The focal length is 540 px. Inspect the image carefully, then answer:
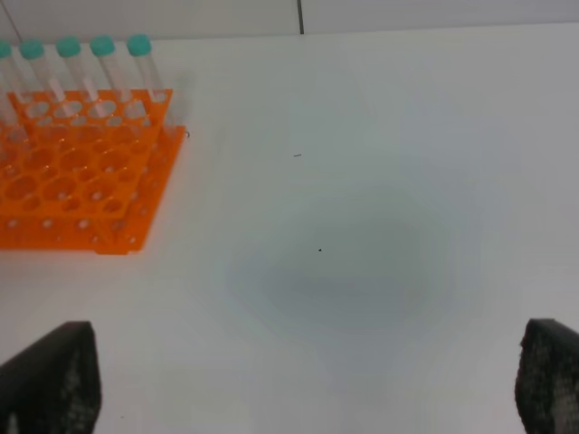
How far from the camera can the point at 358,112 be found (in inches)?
23.22

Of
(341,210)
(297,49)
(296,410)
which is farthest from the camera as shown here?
(297,49)

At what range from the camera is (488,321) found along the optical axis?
409 millimetres

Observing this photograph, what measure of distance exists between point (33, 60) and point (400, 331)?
42.1 centimetres

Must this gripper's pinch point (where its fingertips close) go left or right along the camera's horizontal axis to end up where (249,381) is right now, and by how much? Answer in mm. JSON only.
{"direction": "left", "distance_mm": 32}

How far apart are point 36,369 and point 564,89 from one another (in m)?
0.611

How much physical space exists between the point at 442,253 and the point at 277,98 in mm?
276

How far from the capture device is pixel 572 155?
0.514m

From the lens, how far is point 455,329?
1.335 feet

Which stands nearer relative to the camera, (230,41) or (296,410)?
(296,410)

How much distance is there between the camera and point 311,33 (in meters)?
0.705

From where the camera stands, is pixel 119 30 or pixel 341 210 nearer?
pixel 341 210

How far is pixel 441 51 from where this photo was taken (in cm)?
64.9

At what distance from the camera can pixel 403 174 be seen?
0.520m

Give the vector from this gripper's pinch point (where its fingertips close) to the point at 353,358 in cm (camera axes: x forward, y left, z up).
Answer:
(28.0, -4.3, -7.0)

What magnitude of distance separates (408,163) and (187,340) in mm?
267

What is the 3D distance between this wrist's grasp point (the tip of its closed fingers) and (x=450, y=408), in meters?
0.287

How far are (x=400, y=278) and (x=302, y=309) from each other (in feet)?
0.275

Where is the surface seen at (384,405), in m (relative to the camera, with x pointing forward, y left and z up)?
(0.375, -0.066, -0.126)

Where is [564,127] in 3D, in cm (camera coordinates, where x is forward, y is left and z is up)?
(54.1, -27.2, 9.2)

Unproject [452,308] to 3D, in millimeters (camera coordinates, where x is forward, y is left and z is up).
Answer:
(419, -126, -67)

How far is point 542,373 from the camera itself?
109 millimetres

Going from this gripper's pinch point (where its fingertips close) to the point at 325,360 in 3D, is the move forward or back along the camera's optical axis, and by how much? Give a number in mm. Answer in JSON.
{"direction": "forward", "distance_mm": 281}

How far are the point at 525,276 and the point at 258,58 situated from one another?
0.415 metres

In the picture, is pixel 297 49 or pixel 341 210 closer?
pixel 341 210

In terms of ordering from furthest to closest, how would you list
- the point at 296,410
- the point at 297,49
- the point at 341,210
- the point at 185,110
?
the point at 297,49 > the point at 185,110 > the point at 341,210 > the point at 296,410

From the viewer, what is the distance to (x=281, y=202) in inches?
20.15
